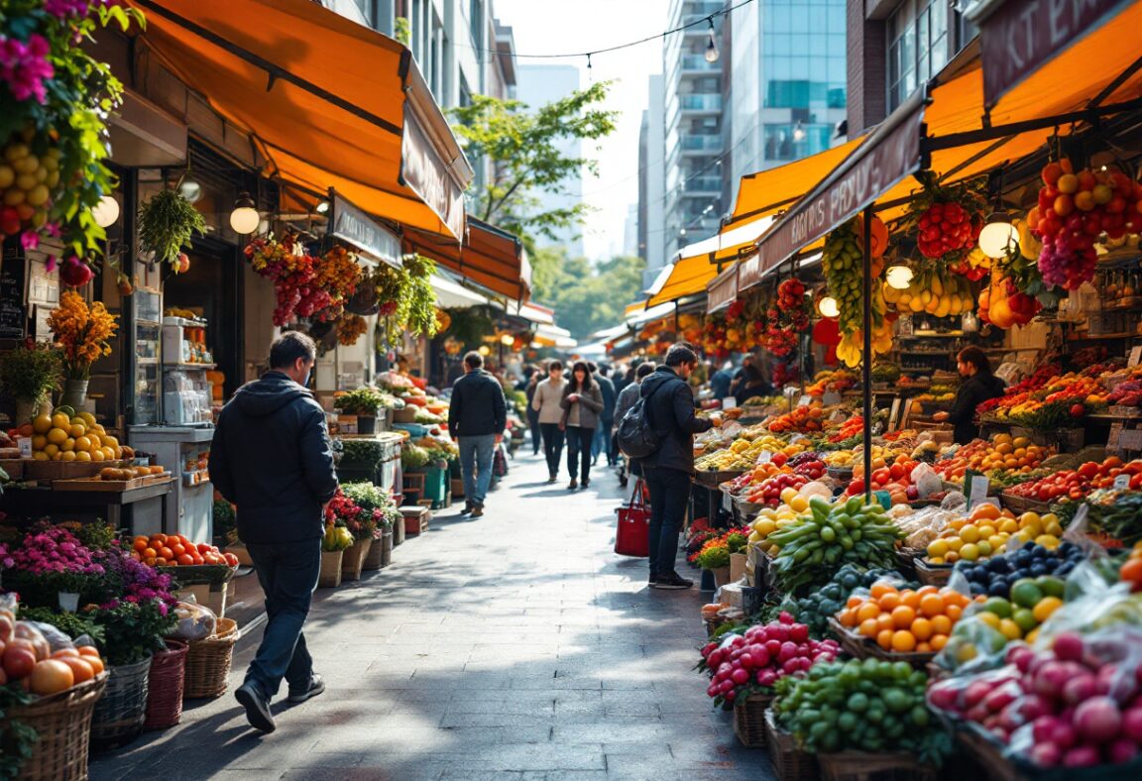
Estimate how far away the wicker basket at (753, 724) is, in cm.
556.2
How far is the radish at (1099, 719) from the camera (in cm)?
301.4
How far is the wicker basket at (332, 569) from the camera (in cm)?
1008.6
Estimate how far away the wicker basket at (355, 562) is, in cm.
1042.2
